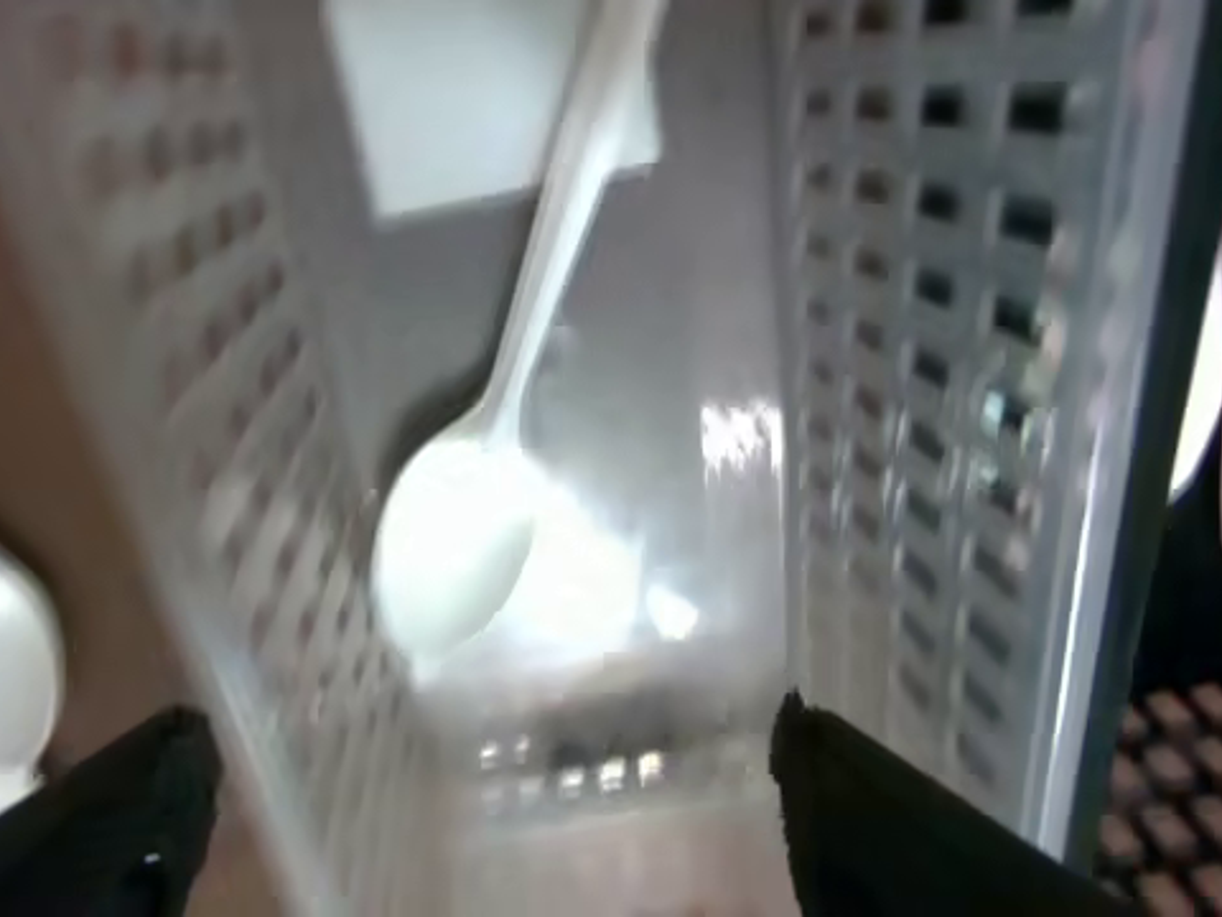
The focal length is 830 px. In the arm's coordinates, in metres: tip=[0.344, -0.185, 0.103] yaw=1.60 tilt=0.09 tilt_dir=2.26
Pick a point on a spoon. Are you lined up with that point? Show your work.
Spoon: pixel (467, 492)
Spot straight below the gripper: (452, 437)
Offset right in the image ≈ 0.003 m
Offset up in the image ≈ -0.013 m
Image right, in the arm's axes = (cos(yaw), sin(yaw)) = (cos(1.60), sin(1.60)) = (-0.029, 1.000)
Image up, in the arm's axes = (-sin(yaw), cos(yaw)) = (-1.000, -0.029)
Move = offset right * image right + offset up * image up = 0.003 * (-0.029, 1.000) + (-0.013) * (-1.000, -0.029) = (0.013, 0.003) m
Goal = tip + move = (0.344, -0.185) + (0.013, 0.003) = (0.357, -0.182) m
Length of the move = sqrt(0.013^2 + 0.003^2) = 0.013 m
Lined up (within 0.02 m)? 0.013 < 0.02, so yes
